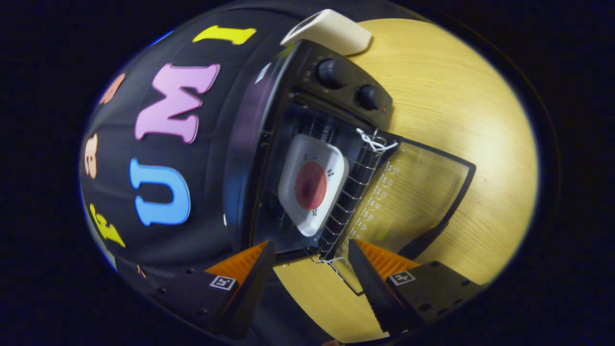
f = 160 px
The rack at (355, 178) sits 209 millimeters from the camera.
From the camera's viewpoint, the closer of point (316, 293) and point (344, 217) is point (344, 217).
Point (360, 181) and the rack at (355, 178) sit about 9 millimeters from each other.
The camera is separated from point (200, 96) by 369 millimeters.
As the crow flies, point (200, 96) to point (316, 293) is 777 millimeters.
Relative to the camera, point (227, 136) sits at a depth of 497 millimeters.
